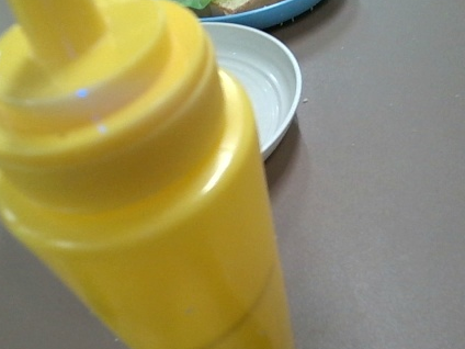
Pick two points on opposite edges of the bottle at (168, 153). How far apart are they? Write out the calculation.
Real size ~ 4.4 cm
Opposite edges: (48, 265), (240, 87)
Size in the image = sqrt((240 - 48)**2 + (265 - 87)**2) = 262 px
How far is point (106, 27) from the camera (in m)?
0.060
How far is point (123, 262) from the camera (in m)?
0.065
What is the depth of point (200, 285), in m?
0.076
